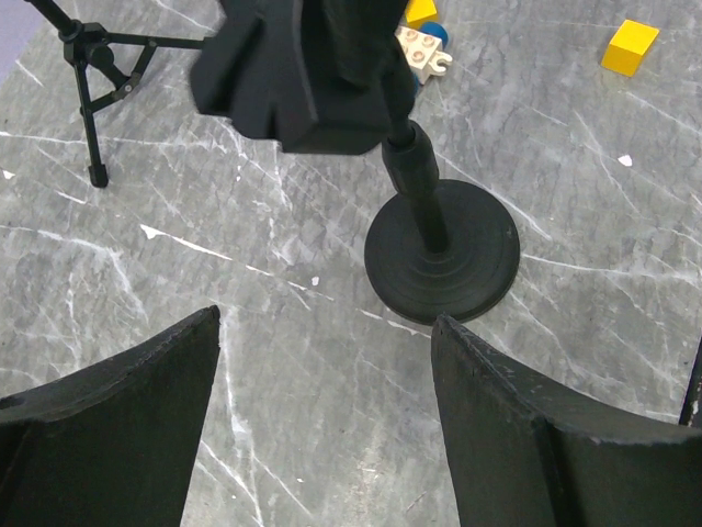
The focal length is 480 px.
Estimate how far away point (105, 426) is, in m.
0.078
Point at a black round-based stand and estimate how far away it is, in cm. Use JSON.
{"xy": [456, 280], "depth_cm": 33.0}
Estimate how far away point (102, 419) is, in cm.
7.7
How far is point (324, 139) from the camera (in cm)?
12.7
